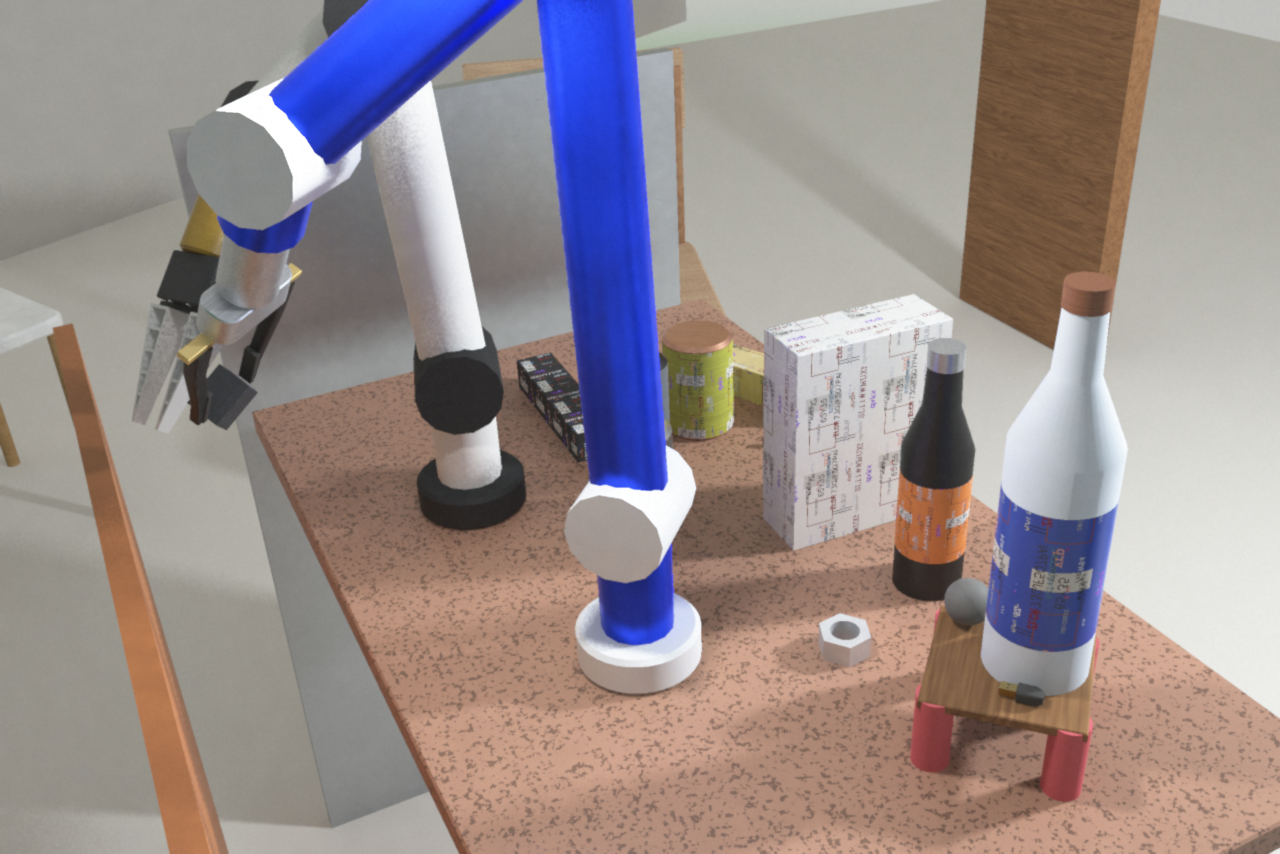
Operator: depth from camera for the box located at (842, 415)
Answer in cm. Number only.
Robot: 111.4
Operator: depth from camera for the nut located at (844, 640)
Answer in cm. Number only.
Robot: 102.2
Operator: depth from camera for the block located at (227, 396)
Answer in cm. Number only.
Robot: 104.5
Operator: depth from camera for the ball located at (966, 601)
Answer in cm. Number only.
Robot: 94.4
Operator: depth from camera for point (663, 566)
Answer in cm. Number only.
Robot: 98.0
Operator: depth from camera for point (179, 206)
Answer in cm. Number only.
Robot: 430.5
